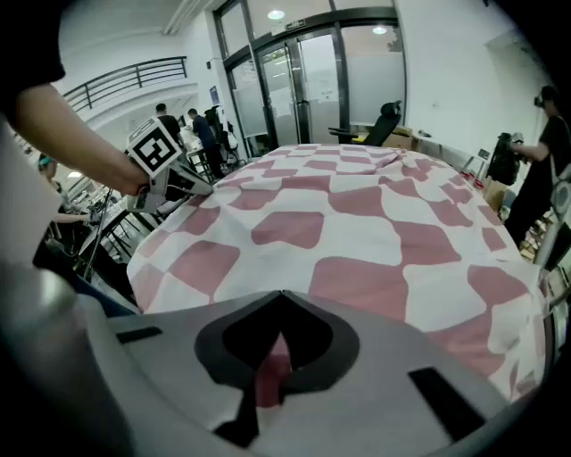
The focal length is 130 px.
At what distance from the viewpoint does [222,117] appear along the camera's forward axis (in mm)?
2422

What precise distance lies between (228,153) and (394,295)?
3857 millimetres

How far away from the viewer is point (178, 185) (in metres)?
0.229

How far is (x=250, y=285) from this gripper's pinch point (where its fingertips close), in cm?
4.0

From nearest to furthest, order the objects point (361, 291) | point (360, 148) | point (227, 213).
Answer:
point (361, 291)
point (227, 213)
point (360, 148)

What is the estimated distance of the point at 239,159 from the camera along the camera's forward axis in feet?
10.844

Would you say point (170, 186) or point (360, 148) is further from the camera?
point (360, 148)

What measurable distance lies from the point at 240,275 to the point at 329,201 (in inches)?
6.46

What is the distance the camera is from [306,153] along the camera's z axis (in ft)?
1.409

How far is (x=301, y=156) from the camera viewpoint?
15.94 inches

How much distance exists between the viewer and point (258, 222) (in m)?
0.192

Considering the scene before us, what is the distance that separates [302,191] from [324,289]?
165 mm

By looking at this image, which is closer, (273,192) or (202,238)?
(202,238)

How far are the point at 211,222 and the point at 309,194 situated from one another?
17.5 centimetres

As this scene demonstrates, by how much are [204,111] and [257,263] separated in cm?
414.8

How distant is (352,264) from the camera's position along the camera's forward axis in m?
0.123

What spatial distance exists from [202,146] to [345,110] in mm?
2809

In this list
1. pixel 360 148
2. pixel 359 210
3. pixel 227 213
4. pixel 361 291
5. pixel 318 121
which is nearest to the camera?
pixel 361 291

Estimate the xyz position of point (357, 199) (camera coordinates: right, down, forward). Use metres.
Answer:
(0.114, -0.041, 0.192)

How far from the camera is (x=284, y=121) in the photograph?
2415 millimetres

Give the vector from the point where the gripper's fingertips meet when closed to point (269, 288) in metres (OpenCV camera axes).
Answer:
(-0.008, 0.011, 0.024)

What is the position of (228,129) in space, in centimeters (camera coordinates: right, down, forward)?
(-128.2, -223.4, 260.5)

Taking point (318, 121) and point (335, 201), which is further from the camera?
point (318, 121)

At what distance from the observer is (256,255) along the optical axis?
5.99 inches

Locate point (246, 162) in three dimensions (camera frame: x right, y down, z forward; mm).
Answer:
(-1037, -1778, 3454)

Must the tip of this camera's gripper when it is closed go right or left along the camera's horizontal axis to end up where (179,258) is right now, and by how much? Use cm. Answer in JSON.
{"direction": "left", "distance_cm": 14.6}
